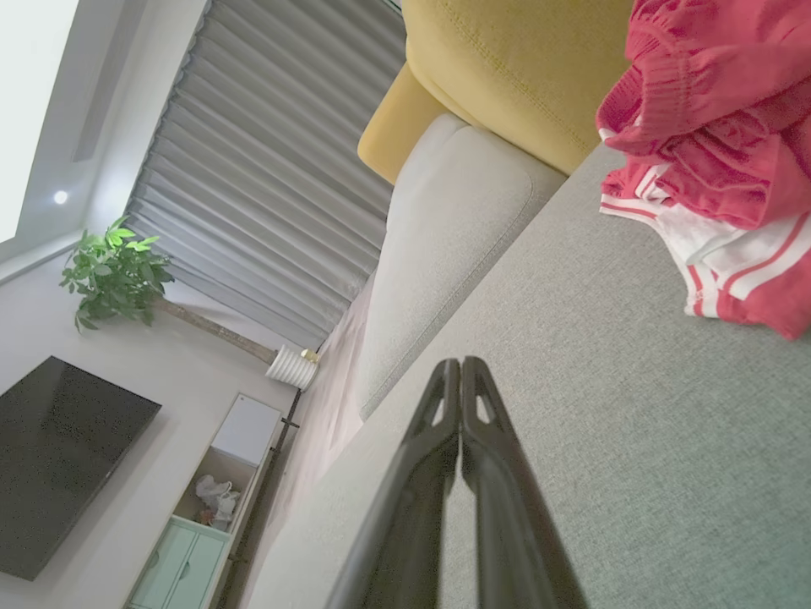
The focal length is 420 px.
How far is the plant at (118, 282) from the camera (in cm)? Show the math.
True span ≈ 67.5 cm
Edges: (100, 235), (133, 319)
Apparent span = √((133 − 100)² + (319 − 235)²) = 90 px
Distance = focal length × true span / apparent span = 420 × 67.5 / 90 = 315.0 cm
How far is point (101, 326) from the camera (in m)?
3.012
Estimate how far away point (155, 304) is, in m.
3.369
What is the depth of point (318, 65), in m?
3.239
